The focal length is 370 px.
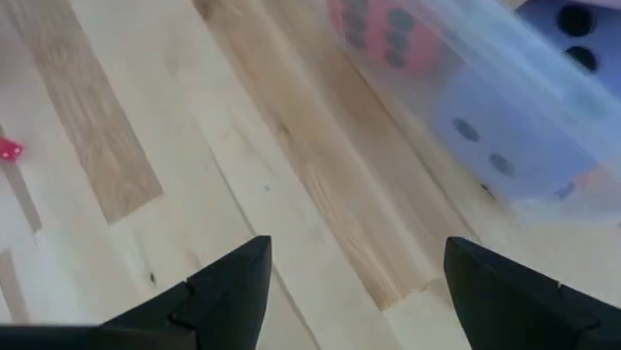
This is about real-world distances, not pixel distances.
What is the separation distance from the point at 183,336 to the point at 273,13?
0.280 meters

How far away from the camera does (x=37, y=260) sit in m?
0.271

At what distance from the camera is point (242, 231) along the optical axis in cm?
25.7

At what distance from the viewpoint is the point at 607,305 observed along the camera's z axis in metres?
0.063

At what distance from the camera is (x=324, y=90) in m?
0.273

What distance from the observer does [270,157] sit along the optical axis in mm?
266

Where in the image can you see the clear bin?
(531, 71)

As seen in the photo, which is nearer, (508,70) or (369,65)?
(508,70)

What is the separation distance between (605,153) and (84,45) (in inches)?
13.72

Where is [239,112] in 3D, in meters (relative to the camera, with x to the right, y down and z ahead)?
(-0.051, -0.046, 0.277)

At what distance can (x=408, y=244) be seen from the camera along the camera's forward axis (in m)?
0.241

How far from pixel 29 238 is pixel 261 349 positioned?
0.188 m

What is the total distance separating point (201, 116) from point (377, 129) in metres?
0.129

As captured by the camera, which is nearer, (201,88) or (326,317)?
(326,317)

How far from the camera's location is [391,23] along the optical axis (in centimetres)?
20.9

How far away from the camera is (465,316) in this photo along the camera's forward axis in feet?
0.300

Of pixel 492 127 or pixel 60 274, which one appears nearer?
pixel 492 127

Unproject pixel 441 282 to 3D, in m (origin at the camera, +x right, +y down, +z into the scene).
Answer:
(0.083, 0.068, 0.233)
